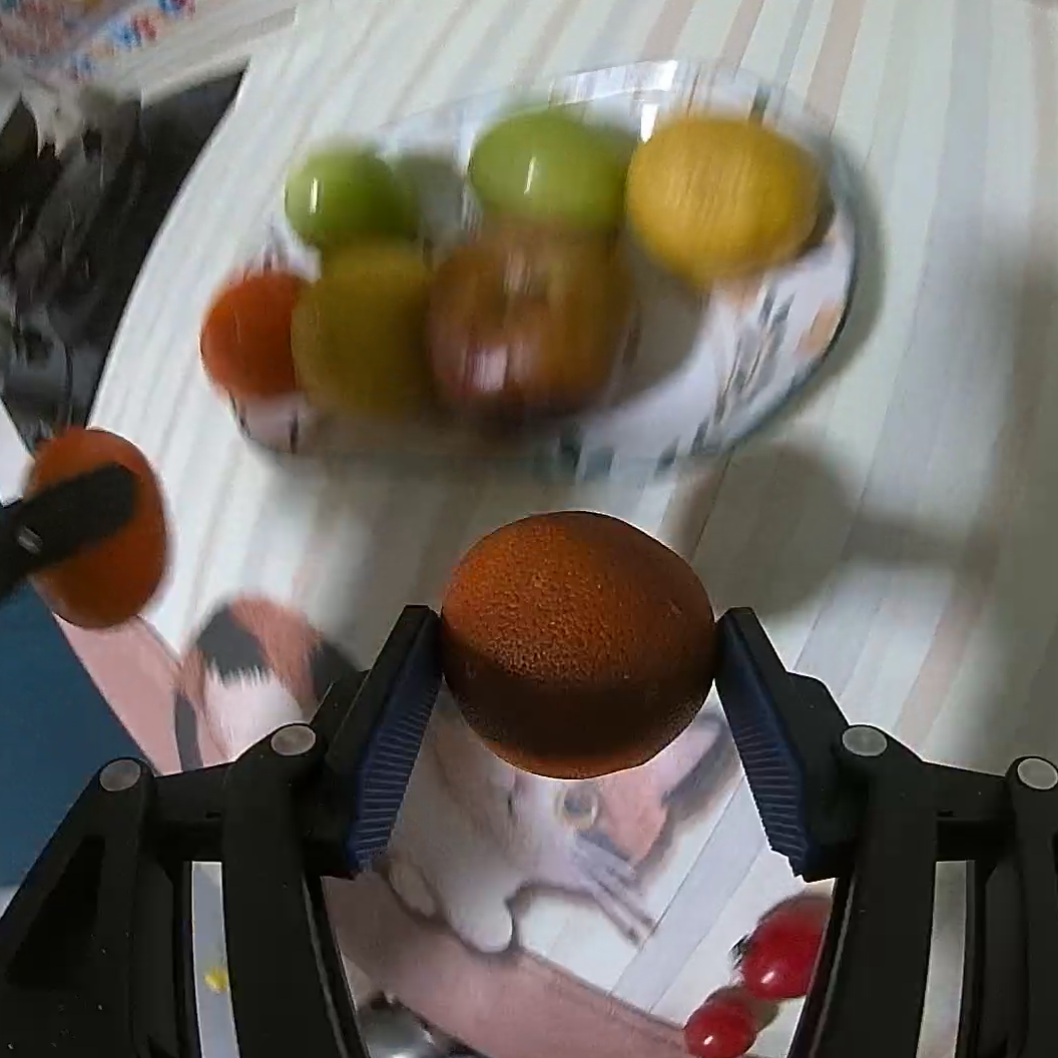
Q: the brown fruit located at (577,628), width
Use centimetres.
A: 4.8 cm, roughly.
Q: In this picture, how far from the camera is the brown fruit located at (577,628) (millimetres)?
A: 99 mm from the camera.
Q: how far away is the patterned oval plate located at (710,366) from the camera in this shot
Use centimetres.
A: Roughly 19.2 cm from the viewpoint.
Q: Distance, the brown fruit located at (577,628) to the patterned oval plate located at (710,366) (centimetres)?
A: Somewhere around 11.7 cm.
